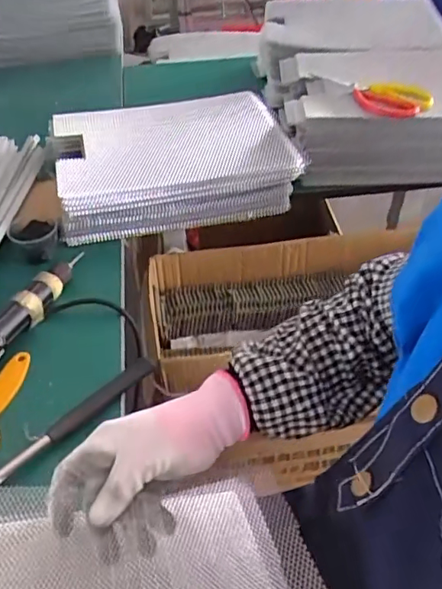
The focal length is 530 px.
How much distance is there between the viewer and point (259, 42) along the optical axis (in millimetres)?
1081

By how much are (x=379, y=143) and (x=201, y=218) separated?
27.3 cm

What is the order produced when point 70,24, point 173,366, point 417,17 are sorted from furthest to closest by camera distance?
point 417,17 → point 70,24 → point 173,366

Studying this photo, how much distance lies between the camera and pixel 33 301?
620 mm

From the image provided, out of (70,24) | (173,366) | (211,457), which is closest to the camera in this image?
(211,457)

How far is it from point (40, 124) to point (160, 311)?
0.683m

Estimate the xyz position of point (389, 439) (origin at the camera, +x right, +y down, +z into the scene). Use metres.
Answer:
(0.096, 0.082, 0.304)

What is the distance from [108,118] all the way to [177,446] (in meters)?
0.573

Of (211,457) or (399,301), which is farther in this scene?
(211,457)

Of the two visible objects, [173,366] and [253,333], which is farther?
[253,333]

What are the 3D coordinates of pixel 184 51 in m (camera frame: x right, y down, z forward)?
(-0.073, -0.487, 1.064)

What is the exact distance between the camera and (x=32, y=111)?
1228 mm

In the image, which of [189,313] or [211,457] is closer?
[211,457]

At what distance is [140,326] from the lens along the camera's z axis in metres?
0.903

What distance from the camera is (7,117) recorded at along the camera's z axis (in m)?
1.237

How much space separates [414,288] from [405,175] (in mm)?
522

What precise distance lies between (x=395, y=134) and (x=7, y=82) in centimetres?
81.4

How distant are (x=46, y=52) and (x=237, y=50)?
1.218ft

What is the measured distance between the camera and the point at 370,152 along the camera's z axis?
76.5cm

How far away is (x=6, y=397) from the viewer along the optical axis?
0.552m

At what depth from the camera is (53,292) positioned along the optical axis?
0.655 m

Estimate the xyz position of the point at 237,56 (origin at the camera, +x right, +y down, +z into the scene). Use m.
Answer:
(0.034, -0.486, 1.084)

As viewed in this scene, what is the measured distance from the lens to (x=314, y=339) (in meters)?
0.473
